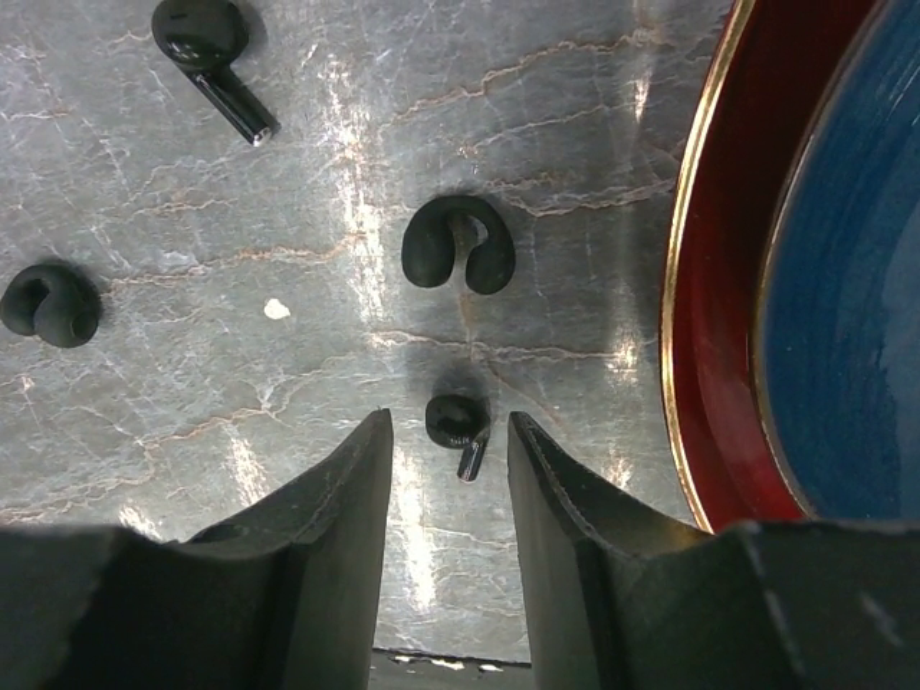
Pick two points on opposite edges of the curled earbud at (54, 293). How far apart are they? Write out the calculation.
Real span ≈ 2.2 cm
Edges: (41, 338), (64, 264)
Span in the image = √((64 − 41)² + (338 − 264)²) = 77 px
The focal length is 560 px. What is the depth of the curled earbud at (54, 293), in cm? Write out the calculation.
Depth = focal length × real span ÷ span in the image = 560 × 2.2 ÷ 77 = 16.0 cm
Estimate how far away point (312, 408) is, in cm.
17.1
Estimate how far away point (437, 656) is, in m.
0.221
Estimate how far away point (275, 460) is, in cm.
18.3
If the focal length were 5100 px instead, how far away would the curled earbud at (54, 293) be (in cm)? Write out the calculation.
Depth = focal length × real span ÷ span in the image = 5100 × 2.2 ÷ 77 = 145.7 cm
